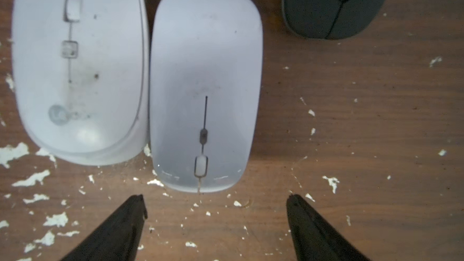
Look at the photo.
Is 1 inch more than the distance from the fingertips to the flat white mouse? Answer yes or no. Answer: No.
